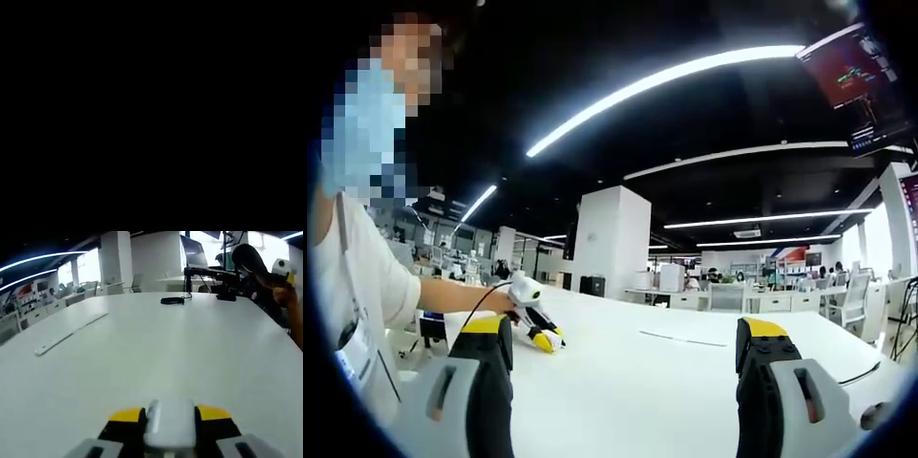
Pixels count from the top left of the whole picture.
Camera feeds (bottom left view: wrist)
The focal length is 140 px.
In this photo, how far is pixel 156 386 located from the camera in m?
0.159

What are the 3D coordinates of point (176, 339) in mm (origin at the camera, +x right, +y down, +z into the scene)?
(47, -9, 255)

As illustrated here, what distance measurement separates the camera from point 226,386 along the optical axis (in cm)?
14.0

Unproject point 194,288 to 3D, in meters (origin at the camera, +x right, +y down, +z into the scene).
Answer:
(1.013, -1.363, 3.032)

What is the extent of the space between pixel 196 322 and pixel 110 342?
0.204 meters

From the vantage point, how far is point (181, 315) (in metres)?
0.376

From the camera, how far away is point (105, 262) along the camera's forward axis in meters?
3.671

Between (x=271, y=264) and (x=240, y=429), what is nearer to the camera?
(x=240, y=429)

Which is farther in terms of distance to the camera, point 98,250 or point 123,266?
point 98,250

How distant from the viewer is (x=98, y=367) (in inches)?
8.03

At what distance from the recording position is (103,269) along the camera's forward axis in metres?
3.817

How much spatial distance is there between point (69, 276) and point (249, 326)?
7.279 m

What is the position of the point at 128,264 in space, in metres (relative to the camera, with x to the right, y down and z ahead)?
(-0.822, -2.600, 3.927)

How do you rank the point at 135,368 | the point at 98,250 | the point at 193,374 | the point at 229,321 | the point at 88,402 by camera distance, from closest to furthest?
the point at 88,402
the point at 193,374
the point at 135,368
the point at 229,321
the point at 98,250

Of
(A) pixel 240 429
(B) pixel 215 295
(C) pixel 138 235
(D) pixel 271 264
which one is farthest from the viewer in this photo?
(C) pixel 138 235

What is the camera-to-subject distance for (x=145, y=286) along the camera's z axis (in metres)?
4.834

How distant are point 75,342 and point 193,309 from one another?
35.7cm

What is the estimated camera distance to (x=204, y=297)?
587mm

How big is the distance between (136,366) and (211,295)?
1.963 feet

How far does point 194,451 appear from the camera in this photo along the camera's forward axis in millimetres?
58

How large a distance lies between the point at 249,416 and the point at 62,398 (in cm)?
22.5

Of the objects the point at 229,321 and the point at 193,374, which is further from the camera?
the point at 229,321

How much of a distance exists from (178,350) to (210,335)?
8.6cm
